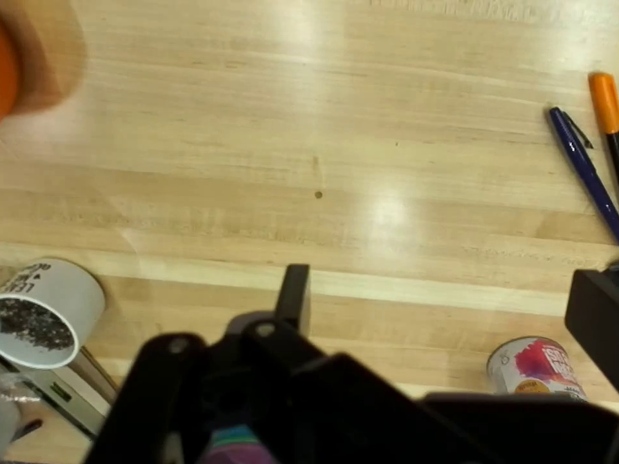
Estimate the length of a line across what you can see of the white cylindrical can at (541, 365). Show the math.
Actual span ≈ 7.4 cm
Edge pixels: (486, 362), (572, 368)
Span in pixels = sqrt((572 - 486)^2 + (368 - 362)^2) = 86 px
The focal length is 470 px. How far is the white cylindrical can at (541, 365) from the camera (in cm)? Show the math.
Distance = focal length * actual span / span in pixels = 470 * 7.4 / 86 = 40.4 cm
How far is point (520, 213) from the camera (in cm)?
36.8
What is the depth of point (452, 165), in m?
0.35
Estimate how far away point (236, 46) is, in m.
0.31
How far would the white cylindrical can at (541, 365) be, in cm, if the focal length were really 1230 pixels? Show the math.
Distance = focal length * actual span / span in pixels = 1230 * 7.4 / 86 = 105.8 cm
